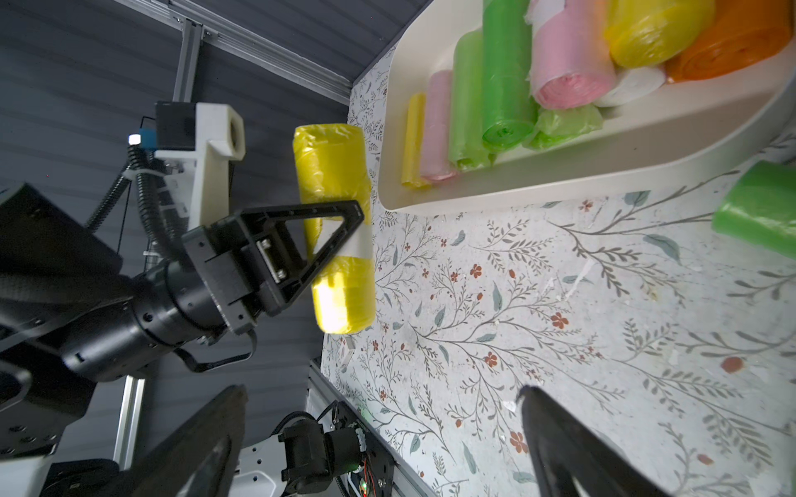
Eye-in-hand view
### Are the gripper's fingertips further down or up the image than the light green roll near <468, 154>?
down

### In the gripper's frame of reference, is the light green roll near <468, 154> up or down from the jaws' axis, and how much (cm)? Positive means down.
-3.1

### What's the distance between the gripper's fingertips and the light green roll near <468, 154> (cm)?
28.3

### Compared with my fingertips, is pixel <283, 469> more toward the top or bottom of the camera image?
bottom

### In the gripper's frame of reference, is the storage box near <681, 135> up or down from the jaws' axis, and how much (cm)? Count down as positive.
-6.3

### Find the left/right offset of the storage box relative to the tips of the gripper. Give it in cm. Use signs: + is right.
+21.6

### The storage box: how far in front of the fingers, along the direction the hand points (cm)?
15.6

